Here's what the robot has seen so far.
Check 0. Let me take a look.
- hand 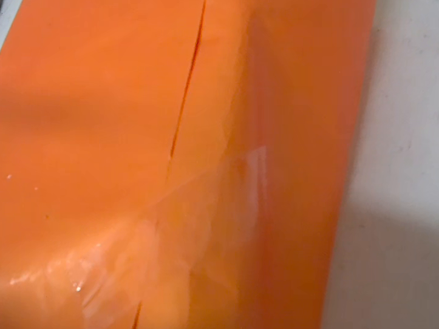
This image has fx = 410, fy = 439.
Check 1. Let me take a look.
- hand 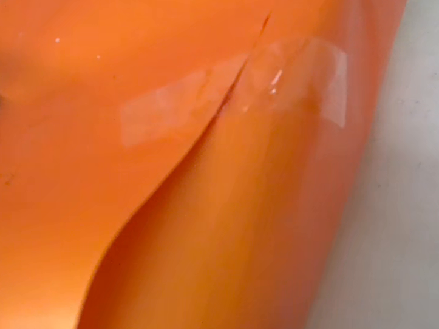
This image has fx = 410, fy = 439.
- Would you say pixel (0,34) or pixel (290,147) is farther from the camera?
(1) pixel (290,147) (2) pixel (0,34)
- (2) pixel (0,34)
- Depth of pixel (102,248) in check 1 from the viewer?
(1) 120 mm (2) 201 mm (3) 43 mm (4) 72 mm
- (4) 72 mm
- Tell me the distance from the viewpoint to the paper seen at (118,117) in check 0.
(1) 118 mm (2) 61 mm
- (1) 118 mm
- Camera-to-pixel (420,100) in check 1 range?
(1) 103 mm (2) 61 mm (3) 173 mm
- (3) 173 mm
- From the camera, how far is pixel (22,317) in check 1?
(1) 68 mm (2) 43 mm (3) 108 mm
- (1) 68 mm
